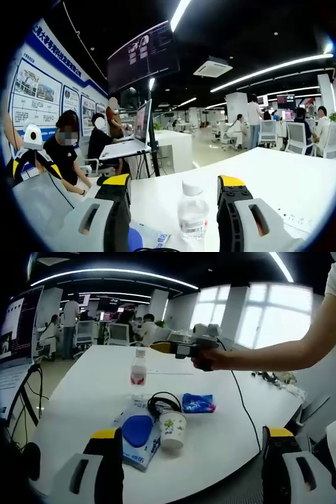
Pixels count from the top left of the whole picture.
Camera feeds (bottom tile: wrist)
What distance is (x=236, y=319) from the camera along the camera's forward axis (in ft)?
8.430

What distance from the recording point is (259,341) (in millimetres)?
2110

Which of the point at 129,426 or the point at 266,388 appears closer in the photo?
the point at 129,426

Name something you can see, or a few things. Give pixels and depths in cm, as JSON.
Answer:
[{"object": "broad white rounded meeting table", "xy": [92, 383], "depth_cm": 47.5}]

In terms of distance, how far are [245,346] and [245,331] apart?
37.0cm

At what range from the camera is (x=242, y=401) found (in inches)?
21.33

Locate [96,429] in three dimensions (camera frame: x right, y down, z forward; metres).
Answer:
(-0.199, 0.137, 0.282)

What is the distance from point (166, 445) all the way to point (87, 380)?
17.54 inches

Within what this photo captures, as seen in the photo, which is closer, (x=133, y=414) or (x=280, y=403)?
(x=133, y=414)

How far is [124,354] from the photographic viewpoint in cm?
90.3

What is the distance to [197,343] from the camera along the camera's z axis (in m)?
0.331

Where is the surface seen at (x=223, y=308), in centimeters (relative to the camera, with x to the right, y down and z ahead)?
(155.7, -204.1, 300.5)

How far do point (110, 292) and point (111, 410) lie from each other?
21.139 feet

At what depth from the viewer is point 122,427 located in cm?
29.6

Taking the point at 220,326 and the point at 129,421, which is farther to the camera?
the point at 220,326

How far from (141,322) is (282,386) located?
2.577 metres

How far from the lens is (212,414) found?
423mm

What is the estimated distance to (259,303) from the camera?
75.60 inches
